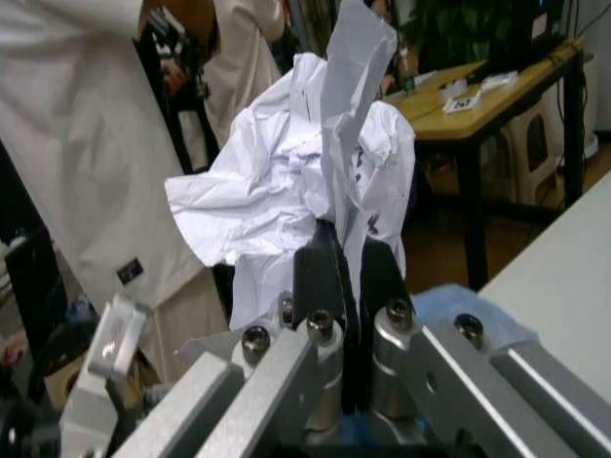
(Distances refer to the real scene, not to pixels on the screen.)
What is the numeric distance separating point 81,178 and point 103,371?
0.586 meters

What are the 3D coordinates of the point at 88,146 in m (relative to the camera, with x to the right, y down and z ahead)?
(-0.459, -0.131, 0.659)

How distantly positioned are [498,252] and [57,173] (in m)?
1.902

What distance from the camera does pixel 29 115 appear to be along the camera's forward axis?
0.614 metres

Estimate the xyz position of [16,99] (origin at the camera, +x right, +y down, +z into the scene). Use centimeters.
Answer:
(-56.1, -18.7, 60.3)

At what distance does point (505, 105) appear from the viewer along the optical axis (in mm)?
1064

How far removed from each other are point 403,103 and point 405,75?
0.517ft

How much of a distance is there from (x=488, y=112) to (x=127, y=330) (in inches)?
44.63

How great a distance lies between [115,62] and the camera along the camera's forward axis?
0.671 m

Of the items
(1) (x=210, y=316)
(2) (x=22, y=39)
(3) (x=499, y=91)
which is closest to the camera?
(2) (x=22, y=39)

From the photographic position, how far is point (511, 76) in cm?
116.9

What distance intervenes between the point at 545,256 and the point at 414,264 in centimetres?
153.4

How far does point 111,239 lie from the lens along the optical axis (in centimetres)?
68.2

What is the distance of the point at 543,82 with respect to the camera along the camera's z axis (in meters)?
1.162

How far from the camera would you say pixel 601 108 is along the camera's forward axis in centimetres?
209.1

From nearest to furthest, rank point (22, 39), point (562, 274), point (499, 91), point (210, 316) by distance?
1. point (562, 274)
2. point (22, 39)
3. point (210, 316)
4. point (499, 91)

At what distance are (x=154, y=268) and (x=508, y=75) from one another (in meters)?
1.308

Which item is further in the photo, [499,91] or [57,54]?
[499,91]

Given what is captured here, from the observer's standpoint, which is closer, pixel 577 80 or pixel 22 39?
pixel 22 39

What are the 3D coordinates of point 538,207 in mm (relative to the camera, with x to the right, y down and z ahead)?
(1184, -84, 1603)

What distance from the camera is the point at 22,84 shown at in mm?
601

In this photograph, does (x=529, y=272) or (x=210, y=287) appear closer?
(x=529, y=272)

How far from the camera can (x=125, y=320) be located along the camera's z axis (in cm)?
21.5
